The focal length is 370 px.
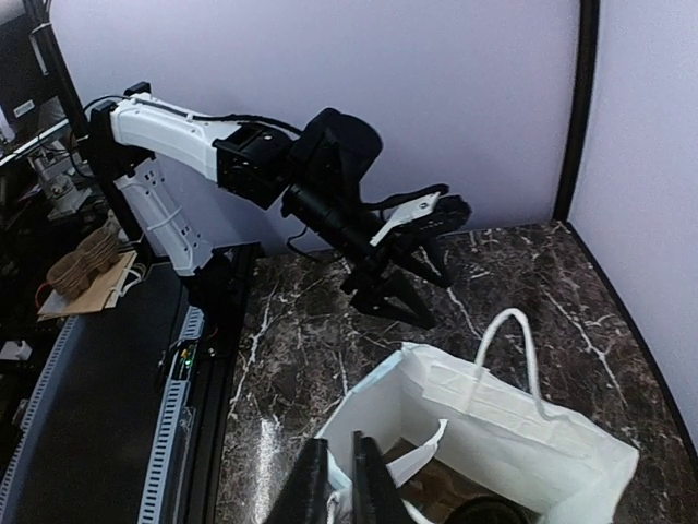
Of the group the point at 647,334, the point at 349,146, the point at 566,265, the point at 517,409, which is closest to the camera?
the point at 517,409

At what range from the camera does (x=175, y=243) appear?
1.771 feet

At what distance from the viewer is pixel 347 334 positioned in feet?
2.058

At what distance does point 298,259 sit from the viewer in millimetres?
791

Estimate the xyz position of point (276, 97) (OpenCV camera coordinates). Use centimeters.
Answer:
(-11.3, -29.7, 62.4)

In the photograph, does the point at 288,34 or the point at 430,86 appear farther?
the point at 430,86

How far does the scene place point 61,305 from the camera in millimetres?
781

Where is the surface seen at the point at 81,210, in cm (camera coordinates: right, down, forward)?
(-93.6, -19.0, 112.7)

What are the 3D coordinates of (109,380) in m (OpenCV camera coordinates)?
(-0.445, 0.228, 0.606)

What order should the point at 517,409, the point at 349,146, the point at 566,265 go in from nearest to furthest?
1. the point at 517,409
2. the point at 349,146
3. the point at 566,265

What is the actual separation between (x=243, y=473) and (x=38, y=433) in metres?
0.464

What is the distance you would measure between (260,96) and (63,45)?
0.419 metres

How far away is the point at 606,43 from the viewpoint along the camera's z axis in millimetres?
480

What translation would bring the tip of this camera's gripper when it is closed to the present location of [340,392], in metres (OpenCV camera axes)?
(0.002, 0.146, 0.454)

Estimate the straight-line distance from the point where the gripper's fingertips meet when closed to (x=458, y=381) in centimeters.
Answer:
21.0

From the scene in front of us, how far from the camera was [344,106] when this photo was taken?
2.104ft

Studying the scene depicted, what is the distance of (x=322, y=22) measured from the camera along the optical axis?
0.534 metres

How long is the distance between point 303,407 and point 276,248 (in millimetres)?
426

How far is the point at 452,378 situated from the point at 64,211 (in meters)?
1.429

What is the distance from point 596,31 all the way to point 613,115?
0.546 ft

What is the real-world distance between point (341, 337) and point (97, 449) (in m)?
0.482

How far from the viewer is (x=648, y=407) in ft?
1.348

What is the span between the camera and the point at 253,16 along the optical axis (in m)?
0.519

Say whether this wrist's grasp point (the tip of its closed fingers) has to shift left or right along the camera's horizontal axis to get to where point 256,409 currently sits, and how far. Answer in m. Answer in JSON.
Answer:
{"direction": "left", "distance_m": 0.128}

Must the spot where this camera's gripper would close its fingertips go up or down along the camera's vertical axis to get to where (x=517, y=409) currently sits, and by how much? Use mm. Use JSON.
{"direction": "down", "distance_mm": 62}

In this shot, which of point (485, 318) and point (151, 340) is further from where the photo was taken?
point (151, 340)

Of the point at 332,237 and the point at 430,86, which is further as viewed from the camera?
the point at 430,86
